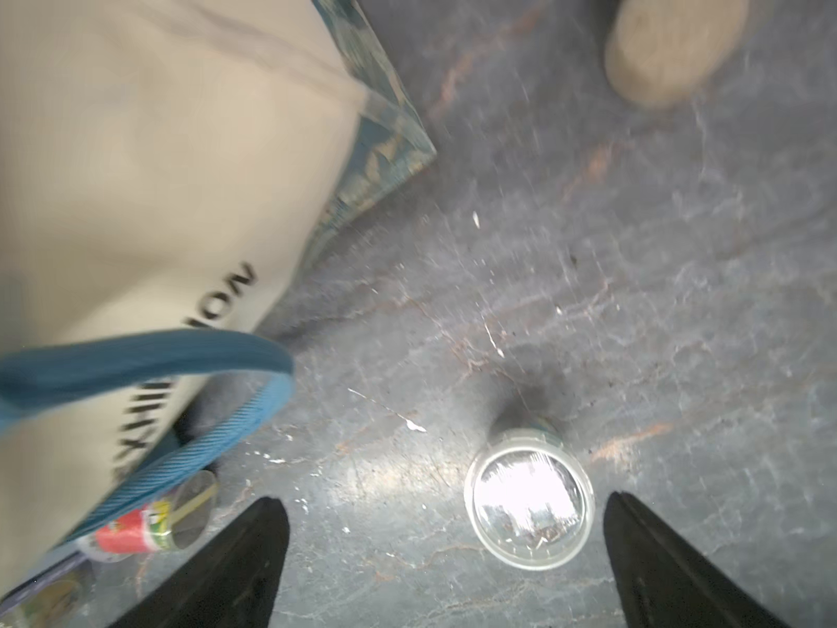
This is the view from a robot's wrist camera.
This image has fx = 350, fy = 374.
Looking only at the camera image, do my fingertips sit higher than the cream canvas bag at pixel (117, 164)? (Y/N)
N
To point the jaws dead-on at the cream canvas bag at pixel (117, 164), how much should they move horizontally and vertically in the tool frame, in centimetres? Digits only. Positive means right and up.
(-9.3, 7.9)
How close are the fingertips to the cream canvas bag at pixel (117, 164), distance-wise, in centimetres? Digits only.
12.9
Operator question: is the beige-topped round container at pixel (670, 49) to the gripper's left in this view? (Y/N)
N
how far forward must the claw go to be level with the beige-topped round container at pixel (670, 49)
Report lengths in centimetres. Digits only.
16.5
